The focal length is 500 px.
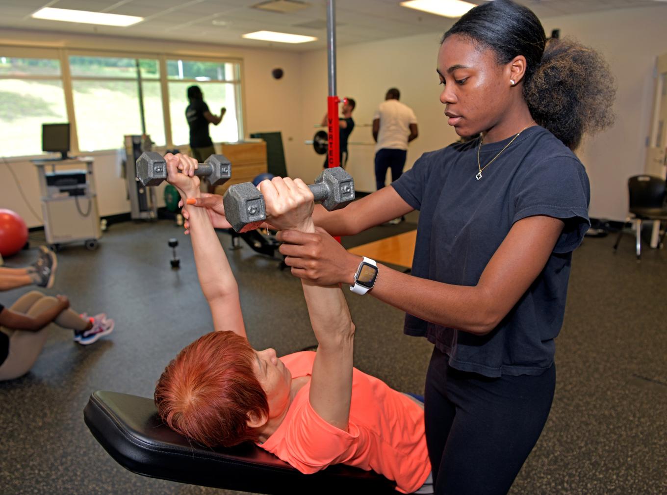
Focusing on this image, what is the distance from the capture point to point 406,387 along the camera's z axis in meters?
2.59

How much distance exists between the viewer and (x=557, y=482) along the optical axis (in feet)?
6.38

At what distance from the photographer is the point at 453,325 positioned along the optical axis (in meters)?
0.84

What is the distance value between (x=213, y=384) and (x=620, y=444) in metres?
1.94

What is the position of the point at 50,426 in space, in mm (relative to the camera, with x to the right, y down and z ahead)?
(-1311, 830, 2326)

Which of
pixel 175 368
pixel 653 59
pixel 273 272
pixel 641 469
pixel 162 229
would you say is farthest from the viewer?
pixel 162 229

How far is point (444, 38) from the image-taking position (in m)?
1.00

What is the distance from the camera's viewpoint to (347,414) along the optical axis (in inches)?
39.7

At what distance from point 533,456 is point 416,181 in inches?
59.7

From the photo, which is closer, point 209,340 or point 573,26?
point 209,340

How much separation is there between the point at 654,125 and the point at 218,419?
6094mm

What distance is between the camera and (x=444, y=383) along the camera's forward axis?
1.13m

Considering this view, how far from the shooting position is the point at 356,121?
8.72 metres

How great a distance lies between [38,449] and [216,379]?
1661 millimetres

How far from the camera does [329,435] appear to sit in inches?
39.6

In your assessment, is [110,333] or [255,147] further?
[255,147]

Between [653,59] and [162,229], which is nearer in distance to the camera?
[653,59]

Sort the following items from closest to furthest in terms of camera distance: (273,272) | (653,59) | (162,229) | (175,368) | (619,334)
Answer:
1. (175,368)
2. (619,334)
3. (273,272)
4. (653,59)
5. (162,229)

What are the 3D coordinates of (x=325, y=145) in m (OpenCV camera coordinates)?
(-0.11, -1.51, 7.48)

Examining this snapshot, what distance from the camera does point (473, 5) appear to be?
221 inches

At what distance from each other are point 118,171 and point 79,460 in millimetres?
5993

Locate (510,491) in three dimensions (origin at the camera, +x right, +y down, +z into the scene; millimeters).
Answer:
(679, 936, 1923)

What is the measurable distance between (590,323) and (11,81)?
704cm
